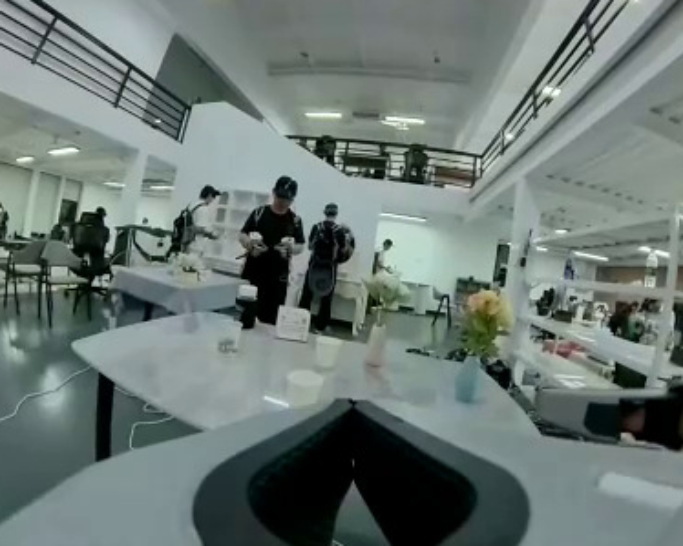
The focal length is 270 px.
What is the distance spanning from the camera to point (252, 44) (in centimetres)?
529.5

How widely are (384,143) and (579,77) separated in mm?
4440

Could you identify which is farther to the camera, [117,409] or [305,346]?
[117,409]

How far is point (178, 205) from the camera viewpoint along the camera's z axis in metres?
4.478

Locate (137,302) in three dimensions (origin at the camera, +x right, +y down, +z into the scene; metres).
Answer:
(-1.441, 0.214, 1.715)

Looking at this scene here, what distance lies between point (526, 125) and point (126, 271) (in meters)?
4.917

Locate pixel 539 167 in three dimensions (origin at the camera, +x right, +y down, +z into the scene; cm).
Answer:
(229.6, -122.5, 265.4)

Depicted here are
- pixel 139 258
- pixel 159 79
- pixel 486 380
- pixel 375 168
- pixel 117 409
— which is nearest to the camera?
pixel 486 380

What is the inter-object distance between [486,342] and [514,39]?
5.450 meters

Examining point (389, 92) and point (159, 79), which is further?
point (389, 92)

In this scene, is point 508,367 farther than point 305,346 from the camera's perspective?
Yes

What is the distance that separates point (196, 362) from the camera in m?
0.652

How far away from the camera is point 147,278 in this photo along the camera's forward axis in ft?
5.184

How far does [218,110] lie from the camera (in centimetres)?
447.5

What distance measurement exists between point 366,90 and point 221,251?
211.85 inches

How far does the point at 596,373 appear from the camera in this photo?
209.1cm

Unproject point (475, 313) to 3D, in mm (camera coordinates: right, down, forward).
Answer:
(352, 108, 679)

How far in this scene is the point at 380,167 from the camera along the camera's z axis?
5.658 m

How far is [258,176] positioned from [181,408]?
172.64 inches

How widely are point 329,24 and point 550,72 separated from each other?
437.6 cm

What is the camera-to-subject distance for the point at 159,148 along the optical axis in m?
4.181

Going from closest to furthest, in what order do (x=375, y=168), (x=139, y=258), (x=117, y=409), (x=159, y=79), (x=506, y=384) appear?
(x=117, y=409) < (x=506, y=384) < (x=139, y=258) < (x=159, y=79) < (x=375, y=168)

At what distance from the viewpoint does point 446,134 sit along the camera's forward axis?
618.5 centimetres
